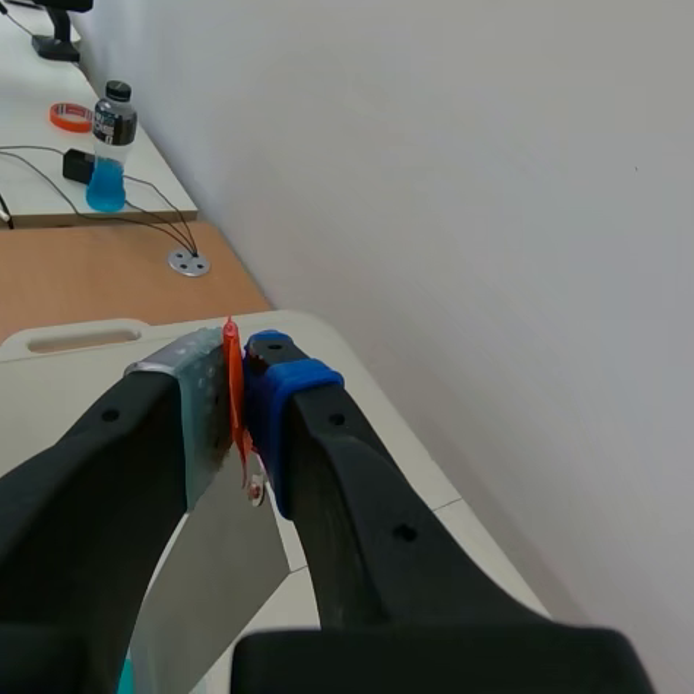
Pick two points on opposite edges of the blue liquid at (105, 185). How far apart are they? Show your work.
Physical size: about 8.9 cm
Edge pixels: (105, 159), (105, 211)
Size in pixels = 211 - 159 = 52 px
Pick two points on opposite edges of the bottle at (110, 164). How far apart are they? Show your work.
Physical size: about 22.4 cm
Edge pixels: (106, 211), (119, 82)
Size in pixels = sqrt((119 - 106)^2 + (211 - 82)^2) = 130 px
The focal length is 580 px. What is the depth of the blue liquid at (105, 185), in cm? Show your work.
Depth = focal length * physical size / size in pixels = 580 * 8.9 / 52 = 99.3 cm
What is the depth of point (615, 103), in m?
0.504
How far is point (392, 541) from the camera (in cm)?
6.4
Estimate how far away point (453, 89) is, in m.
0.635
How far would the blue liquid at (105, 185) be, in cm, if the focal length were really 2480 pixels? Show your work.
Depth = focal length * physical size / size in pixels = 2480 * 8.9 / 52 = 424.5 cm
